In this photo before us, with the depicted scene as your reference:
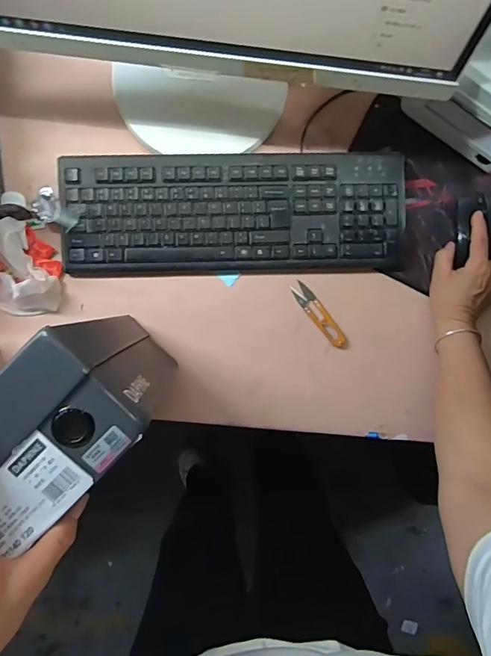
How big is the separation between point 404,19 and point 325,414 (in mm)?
441

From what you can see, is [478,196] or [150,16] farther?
[478,196]

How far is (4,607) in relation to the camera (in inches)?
10.16

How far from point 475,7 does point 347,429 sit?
18.45 inches

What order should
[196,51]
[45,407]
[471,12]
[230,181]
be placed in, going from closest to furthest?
[45,407] < [471,12] < [196,51] < [230,181]

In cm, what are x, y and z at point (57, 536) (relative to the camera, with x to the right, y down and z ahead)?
(-12.3, 13.6, 28.0)

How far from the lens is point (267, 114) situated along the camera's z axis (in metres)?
0.571

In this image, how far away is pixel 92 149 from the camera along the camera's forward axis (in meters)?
0.553

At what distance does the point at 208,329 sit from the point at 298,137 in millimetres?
280

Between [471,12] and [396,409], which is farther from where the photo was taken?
[396,409]

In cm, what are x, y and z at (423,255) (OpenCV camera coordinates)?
(24.0, -9.7, 57.5)

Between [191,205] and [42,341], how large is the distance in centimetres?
32.3

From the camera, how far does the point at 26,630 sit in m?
1.239

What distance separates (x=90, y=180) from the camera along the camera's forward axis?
1.772 feet

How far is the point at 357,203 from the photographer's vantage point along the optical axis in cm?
55.1

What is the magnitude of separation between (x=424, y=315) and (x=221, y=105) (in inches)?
15.46

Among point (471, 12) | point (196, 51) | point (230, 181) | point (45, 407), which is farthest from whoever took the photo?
point (230, 181)

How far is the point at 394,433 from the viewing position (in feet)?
1.890

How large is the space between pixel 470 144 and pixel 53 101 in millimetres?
574

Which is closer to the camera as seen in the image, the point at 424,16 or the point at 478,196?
the point at 424,16

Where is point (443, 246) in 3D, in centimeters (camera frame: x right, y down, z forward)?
(26.5, -10.9, 57.0)

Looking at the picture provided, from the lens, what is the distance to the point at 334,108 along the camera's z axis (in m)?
0.567

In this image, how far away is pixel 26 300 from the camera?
0.550 metres
